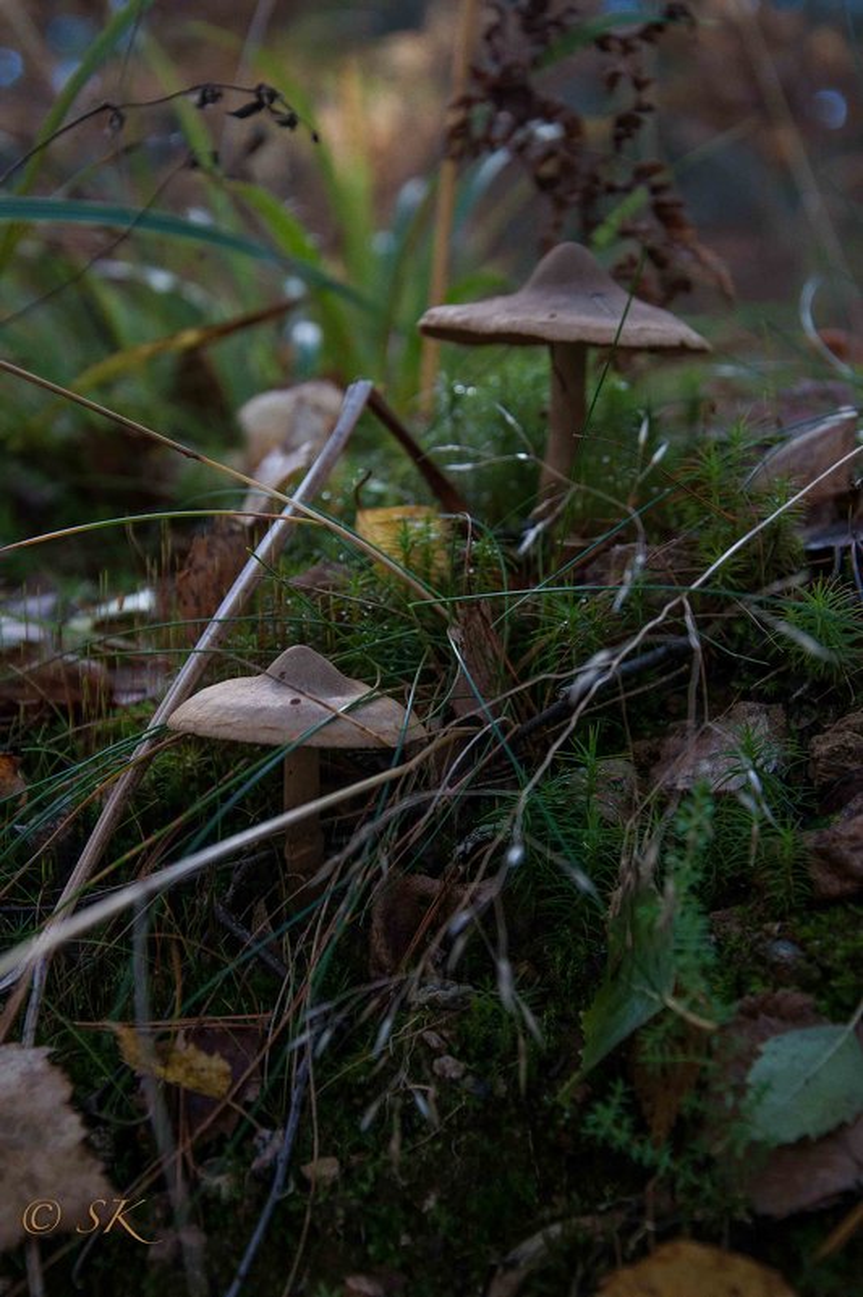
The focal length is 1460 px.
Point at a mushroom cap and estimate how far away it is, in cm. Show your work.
Pixel: (562, 311)
Endpoints: (426, 311), (708, 344)
Span in pixels = √((708 - 426)² + (344 - 311)²) = 284 px
True span ≈ 5.7 cm
Distance = focal length · true span / span in pixels = 1460 · 5.7 / 284 = 29.3 cm
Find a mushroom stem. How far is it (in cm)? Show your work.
Pixel: (308, 828)
Endpoints: (300, 904), (303, 748)
Span in pixels = √((303 - 300)² + (904 - 748)²) = 156 px
True span ≈ 2.6 cm
Distance = focal length · true span / span in pixels = 1460 · 2.6 / 156 = 24.3 cm
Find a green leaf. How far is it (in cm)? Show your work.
Pixel: (630, 982)
Endpoints: (564, 1092), (658, 897)
Span in pixels = √((658 - 564)² + (1092 - 897)²) = 216 px
True span ≈ 3.1 cm
Distance = focal length · true span / span in pixels = 1460 · 3.1 / 216 = 21.0 cm
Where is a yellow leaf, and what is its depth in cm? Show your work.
Pixel: (177, 1064)
Endpoints: (117, 1041), (230, 1084)
Span in pixels = √((230 - 117)² + (1084 - 1041)²) = 121 px
True span ≈ 1.8 cm
Distance = focal length · true span / span in pixels = 1460 · 1.8 / 121 = 21.7 cm
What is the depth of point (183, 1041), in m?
0.223
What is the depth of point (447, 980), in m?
0.227
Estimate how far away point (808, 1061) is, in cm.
20.2
